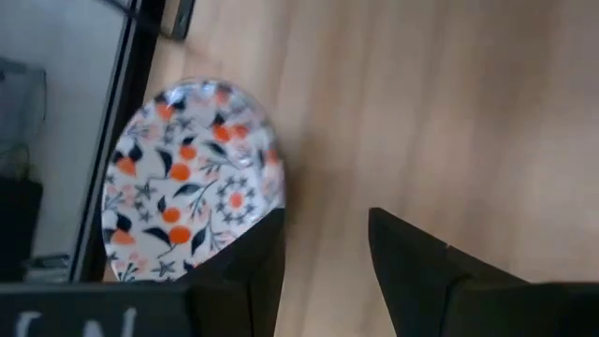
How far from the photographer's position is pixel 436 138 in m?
0.159

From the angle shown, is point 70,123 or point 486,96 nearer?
point 486,96

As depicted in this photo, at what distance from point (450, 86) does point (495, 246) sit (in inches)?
3.27

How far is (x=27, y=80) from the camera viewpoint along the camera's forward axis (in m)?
2.050

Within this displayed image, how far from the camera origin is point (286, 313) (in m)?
0.180

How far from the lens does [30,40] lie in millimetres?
2089

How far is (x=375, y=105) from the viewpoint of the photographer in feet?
0.577

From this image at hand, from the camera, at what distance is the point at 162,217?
192 millimetres

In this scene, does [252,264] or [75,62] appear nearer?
[252,264]

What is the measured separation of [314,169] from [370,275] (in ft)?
0.224

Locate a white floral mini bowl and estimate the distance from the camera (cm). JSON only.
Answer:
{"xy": [192, 178], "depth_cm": 20.0}

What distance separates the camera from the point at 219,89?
15.4cm

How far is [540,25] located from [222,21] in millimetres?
208

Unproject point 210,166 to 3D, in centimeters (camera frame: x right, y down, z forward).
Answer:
(-6.1, -0.4, 20.0)

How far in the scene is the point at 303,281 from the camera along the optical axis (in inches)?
7.05

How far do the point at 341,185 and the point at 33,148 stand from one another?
247.3 centimetres

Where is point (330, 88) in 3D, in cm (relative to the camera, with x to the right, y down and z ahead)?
(1.8, -5.2, 19.0)
